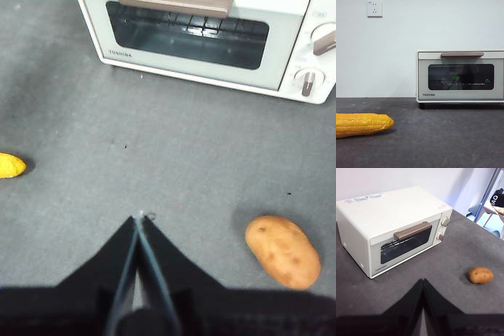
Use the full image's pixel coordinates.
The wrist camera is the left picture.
<question>gripper aperture needed for the potato at (282, 250) (cm)? A rough figure will do.</question>
<answer>6 cm</answer>
<question>What's the distance from my viewpoint to the potato at (282, 250) (cm)? A rough figure will do.</question>
<answer>About 37 cm.</answer>
